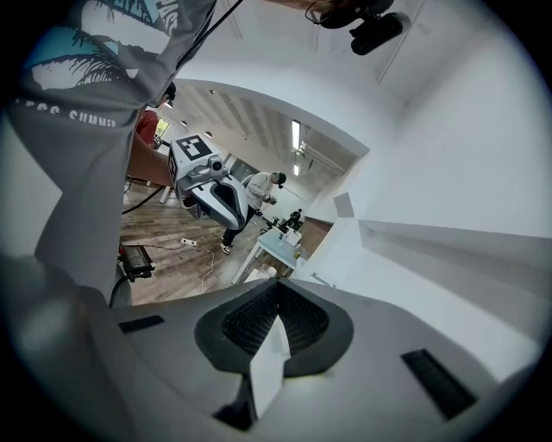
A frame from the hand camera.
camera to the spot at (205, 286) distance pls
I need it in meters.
1.270

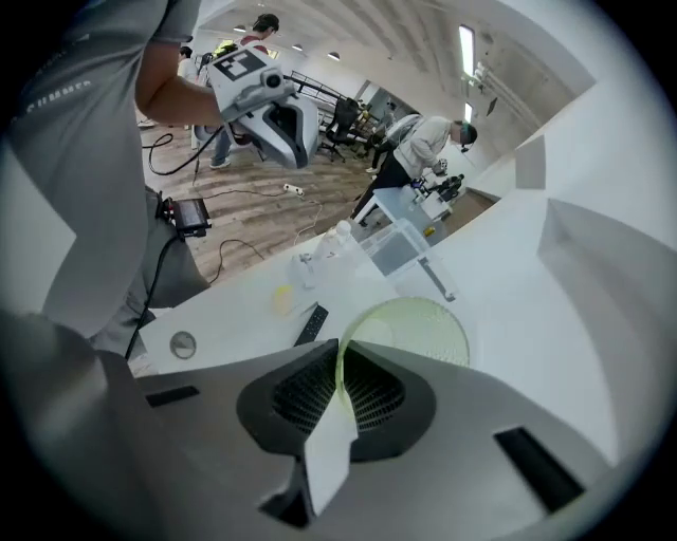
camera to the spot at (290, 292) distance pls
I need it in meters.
0.456

